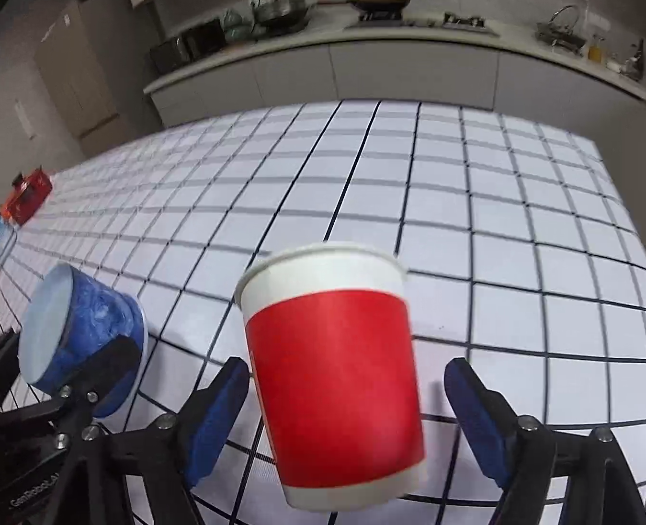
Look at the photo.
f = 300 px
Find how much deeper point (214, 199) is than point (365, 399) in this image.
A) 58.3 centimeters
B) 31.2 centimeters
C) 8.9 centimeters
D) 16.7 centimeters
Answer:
D) 16.7 centimeters
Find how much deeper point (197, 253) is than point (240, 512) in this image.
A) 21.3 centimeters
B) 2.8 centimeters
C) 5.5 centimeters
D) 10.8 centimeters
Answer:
D) 10.8 centimeters
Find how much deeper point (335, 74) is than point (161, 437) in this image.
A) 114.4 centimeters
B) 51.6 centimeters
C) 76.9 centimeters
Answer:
A) 114.4 centimeters
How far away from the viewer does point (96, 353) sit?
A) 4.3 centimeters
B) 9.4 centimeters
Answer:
B) 9.4 centimeters
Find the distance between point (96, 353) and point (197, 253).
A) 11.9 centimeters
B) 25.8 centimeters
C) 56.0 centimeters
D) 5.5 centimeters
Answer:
A) 11.9 centimeters
